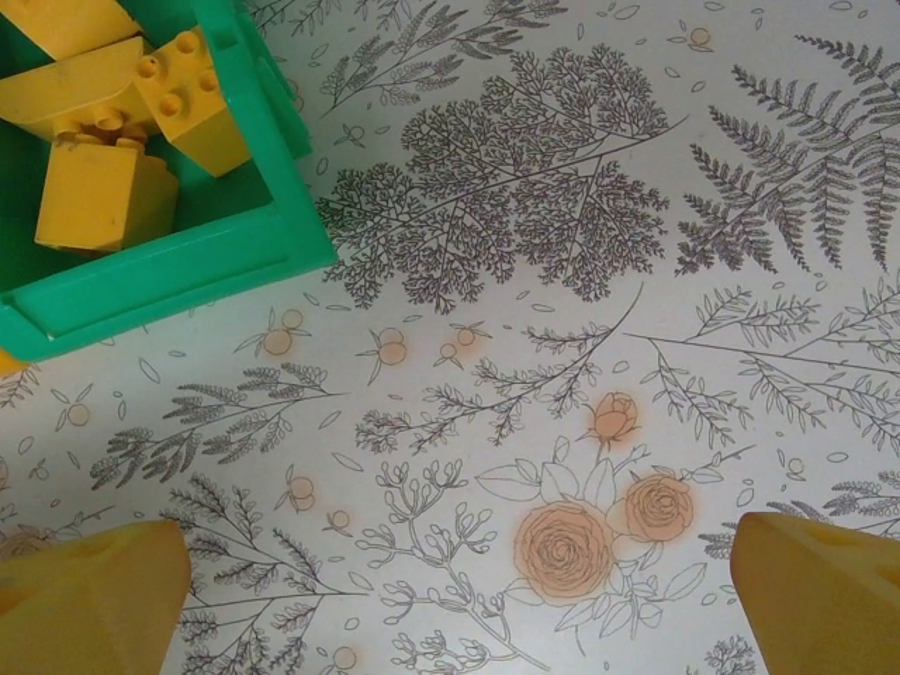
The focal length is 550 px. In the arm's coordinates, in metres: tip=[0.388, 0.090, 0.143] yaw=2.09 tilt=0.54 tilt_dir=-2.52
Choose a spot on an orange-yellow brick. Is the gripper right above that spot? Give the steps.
Orange-yellow brick: pixel (110, 196)
Going straight down, the gripper lands at: (477, 458)
Error right in the image ≈ -0.129 m
Error up in the image ≈ 0.099 m
Image right, in the arm's axes = (cos(yaw), sin(yaw)) = (cos(2.09), sin(2.09)) = (-0.496, 0.868)
Image up, in the arm's axes = (-sin(yaw), cos(yaw)) = (-0.868, -0.496)
Move = error right × image right + error up × image up = -0.129 × (-0.496, 0.868) + 0.099 × (-0.868, -0.496) = (-0.022, -0.161) m
Target = tip + move = (0.388, 0.090) + (-0.022, -0.161) = (0.366, -0.071) m
Distance to move = √((-0.022)² + (-0.161)²) = 0.162 m
Lined up (within 0.02 m)? 0.162 ≥ 0.02, so no
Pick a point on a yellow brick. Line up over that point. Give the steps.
Yellow brick: pixel (176, 78)
Going straight down, the gripper lands at: (477, 458)
Error right in the image ≈ -0.101 m
Error up in the image ≈ 0.137 m
Image right, in the arm's axes = (cos(yaw), sin(yaw)) = (cos(2.09), sin(2.09)) = (-0.496, 0.868)
Image up, in the arm's axes = (-sin(yaw), cos(yaw)) = (-0.868, -0.496)
Move = error right × image right + error up × image up = -0.101 × (-0.496, 0.868) + 0.137 × (-0.868, -0.496) = (-0.069, -0.156) m
Target = tip + move = (0.388, 0.090) + (-0.069, -0.156) = (0.319, -0.066) m
Distance to move = √((-0.069)² + (-0.156)²) = 0.171 m
Lined up before the move (within 0.02 m)? 0.171 ≥ 0.02, so no
